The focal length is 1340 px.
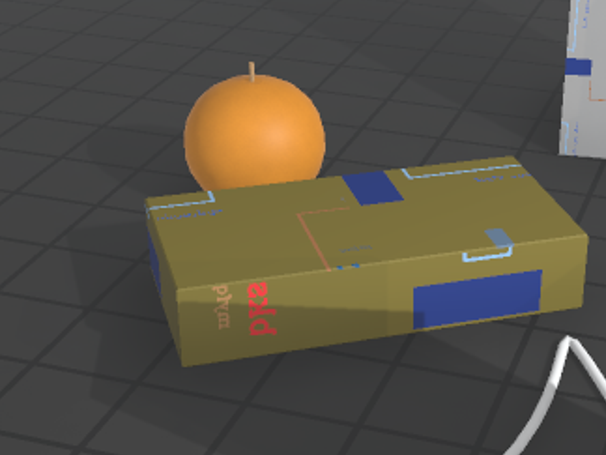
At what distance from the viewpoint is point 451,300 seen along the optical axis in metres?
0.603

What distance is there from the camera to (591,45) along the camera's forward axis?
2.453 feet

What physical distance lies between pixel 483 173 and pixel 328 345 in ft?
0.432

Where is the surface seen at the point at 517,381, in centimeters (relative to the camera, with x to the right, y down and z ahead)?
(9.2, 6.6, 56.9)

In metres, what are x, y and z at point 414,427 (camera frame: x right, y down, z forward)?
(0.045, 0.081, 0.541)

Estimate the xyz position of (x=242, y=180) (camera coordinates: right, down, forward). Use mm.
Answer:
(-31, -24, 689)

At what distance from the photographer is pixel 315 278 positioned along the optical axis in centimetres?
58.1

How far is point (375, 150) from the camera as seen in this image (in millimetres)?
792

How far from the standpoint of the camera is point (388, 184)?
25.89 inches

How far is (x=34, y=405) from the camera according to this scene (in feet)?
1.846

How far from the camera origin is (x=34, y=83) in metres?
0.898

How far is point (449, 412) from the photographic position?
1.802 ft

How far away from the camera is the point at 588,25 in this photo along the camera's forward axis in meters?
0.743
